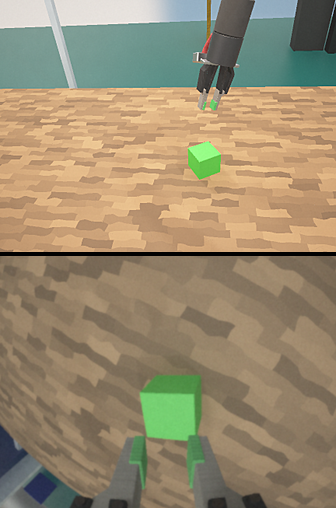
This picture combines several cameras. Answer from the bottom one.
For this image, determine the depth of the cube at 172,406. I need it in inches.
Roughly 8.2 inches from the viewpoint.

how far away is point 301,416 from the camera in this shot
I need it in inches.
That's 9.0 inches.

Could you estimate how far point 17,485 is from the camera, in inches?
About 57.9 inches.

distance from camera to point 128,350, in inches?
The camera is 10.4 inches from point 128,350.

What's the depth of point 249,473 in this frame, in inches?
11.3 inches.

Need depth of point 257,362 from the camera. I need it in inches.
Its depth is about 8.8 inches.

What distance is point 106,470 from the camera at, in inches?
It's 15.3 inches away.

